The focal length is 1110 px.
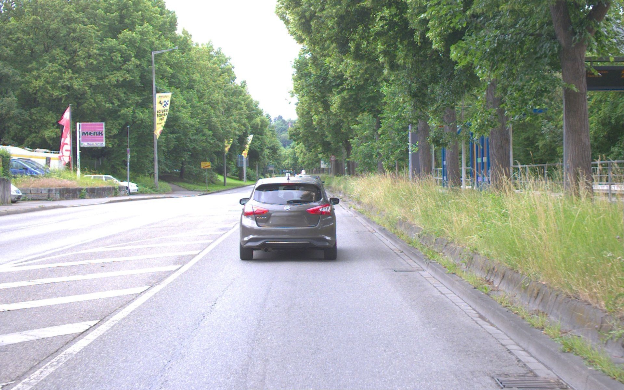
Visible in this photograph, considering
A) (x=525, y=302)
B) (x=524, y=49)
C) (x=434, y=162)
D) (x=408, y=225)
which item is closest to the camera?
(x=525, y=302)

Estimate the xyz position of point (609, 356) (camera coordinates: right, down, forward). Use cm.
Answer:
(219, 120, 813)

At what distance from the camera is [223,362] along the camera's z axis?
30.1ft

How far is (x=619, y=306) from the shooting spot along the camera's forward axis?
8.98 metres

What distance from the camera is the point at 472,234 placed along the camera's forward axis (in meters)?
17.6

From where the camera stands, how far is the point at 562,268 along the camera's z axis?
1117 centimetres

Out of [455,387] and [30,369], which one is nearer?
[455,387]

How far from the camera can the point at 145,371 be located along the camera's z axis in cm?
884

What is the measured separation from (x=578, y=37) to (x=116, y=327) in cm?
1044

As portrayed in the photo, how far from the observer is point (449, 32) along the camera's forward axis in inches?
889

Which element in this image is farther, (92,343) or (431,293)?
(431,293)

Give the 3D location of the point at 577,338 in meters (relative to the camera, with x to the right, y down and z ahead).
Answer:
(2.29, 1.25, 9.52)

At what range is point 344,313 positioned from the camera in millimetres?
12548

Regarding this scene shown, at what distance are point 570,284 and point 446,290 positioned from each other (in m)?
4.43

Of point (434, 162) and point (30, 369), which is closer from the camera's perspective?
point (30, 369)

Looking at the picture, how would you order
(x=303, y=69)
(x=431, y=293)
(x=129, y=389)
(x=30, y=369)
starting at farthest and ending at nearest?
(x=303, y=69) → (x=431, y=293) → (x=30, y=369) → (x=129, y=389)

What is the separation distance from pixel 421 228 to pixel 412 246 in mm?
2857

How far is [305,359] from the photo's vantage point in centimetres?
947

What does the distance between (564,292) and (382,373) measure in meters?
3.03

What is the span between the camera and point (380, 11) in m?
28.6

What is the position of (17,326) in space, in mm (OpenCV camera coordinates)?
(-2929, 1349, 11139)

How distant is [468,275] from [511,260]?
1.56 meters

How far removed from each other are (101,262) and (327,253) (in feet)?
13.1
